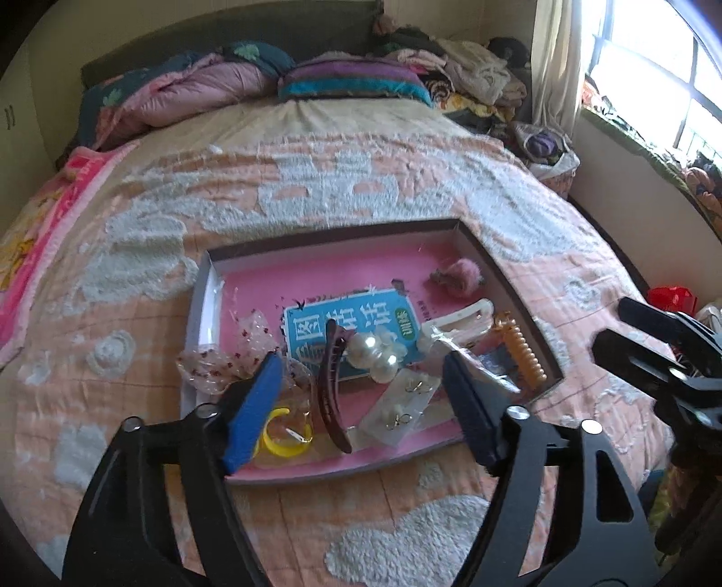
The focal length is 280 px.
Operator: Range to the point at (422, 245)? Reply in plain English.
Robot: 0.325m.
Operator: I want to know how far the pink floor seen at (334, 275) is from the camera. Reply in plain English.
Robot: It's about 0.293m away.
Operator: Could you estimate how far the pearl hair clip seen at (374, 352) is from the camera? Reply in plain English.
Robot: 0.205m from the camera.
Operator: Which one is more distant from the lens: the earring card seen at (401, 401) or the white clip seen at (465, 316)? Reply in plain English.
Robot: The white clip is further.
Operator: So how far away from us is the orange spiral clip seen at (523, 347) in this picture? Reply in plain English.
Robot: Around 0.209m.
Operator: Which is further into the scene, the pink pompom seen at (460, 273) or the point at (438, 80)? Reply in plain English.
Robot: My answer is the point at (438, 80).
Operator: Is it the case that the point at (388, 238) is closer to the camera than the point at (253, 405)?
Robot: no
Operator: For my depth test, please say which of the point at (446, 296) and the point at (313, 510) is the farther object. Reply in plain English.
Robot: the point at (446, 296)
